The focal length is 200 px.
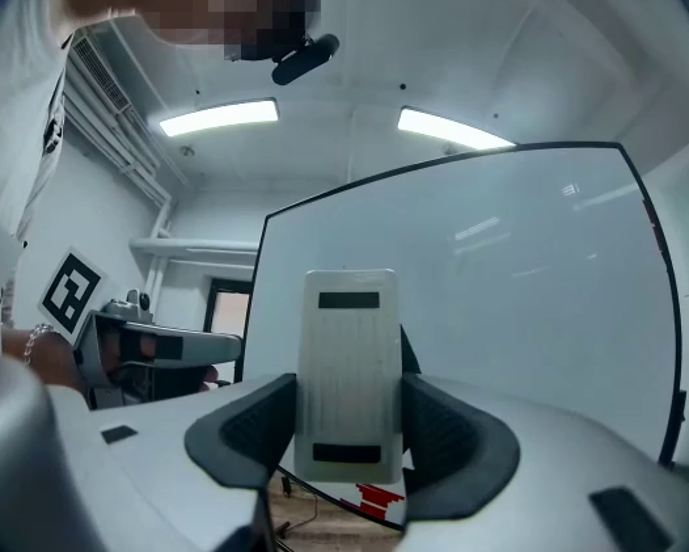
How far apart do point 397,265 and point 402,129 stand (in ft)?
5.09

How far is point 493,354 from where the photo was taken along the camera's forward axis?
0.960ft

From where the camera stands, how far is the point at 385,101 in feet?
5.03

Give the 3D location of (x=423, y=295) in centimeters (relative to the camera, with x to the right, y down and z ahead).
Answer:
(16.4, 4.0, 39.2)

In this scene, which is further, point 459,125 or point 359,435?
point 459,125

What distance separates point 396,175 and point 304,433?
0.58 meters

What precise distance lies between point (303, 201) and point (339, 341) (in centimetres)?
69.4

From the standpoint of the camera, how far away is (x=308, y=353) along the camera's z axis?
0.303ft

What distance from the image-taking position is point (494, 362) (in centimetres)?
28.7

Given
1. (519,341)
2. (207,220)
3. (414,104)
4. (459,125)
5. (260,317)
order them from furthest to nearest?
(207,220)
(414,104)
(459,125)
(260,317)
(519,341)

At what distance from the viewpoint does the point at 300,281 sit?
0.59 meters

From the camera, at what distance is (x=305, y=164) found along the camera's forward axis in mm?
2288

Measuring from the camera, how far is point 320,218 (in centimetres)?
62.0

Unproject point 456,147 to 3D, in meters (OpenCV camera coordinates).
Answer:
(1.128, -1.309, 1.657)

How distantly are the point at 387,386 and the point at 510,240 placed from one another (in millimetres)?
408

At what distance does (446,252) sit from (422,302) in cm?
11.6

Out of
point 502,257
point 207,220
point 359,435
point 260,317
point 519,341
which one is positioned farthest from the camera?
point 207,220

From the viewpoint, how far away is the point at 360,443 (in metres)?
0.08

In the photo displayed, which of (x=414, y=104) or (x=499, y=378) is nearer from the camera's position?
(x=499, y=378)

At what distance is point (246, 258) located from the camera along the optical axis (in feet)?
7.05

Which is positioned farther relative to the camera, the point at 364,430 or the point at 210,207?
the point at 210,207

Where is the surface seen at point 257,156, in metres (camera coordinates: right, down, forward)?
(-1.083, -1.488, 2.157)

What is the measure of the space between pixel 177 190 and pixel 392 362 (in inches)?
145.24
